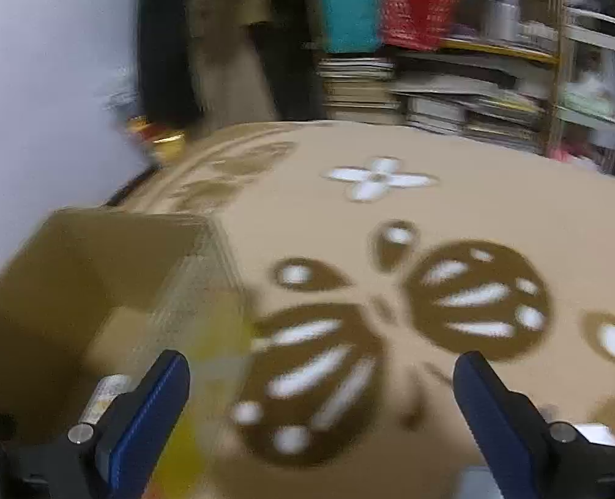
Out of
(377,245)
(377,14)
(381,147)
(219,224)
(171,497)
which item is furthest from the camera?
(377,14)

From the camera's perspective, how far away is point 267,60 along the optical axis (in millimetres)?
1014

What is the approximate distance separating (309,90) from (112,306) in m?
1.004

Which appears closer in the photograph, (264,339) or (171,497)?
(171,497)

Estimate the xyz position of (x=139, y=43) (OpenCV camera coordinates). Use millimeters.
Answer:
(-476, -578, 869)

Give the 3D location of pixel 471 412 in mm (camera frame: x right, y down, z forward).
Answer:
(44, 44, 88)

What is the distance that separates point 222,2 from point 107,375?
98.5 centimetres

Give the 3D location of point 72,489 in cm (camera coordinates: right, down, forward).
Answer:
(-4.5, 4.5, 5.0)

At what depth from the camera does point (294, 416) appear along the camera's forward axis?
0.214 metres

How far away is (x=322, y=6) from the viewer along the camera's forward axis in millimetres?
852

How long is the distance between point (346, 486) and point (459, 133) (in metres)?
1.041

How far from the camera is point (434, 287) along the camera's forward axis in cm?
26.7

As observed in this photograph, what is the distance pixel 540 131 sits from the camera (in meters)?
0.899

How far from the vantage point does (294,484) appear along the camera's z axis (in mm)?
183

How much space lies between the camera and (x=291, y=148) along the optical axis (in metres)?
0.470

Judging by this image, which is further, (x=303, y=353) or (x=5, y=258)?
(x=5, y=258)

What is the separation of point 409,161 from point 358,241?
149mm

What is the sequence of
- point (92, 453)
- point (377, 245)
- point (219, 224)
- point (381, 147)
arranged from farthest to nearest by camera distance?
point (381, 147) > point (219, 224) > point (377, 245) > point (92, 453)

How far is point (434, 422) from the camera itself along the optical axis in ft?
0.651

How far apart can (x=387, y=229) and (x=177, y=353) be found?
24.2 centimetres

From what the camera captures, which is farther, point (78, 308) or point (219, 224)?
point (219, 224)

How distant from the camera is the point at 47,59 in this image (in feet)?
2.565

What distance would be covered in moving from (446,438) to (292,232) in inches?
8.34
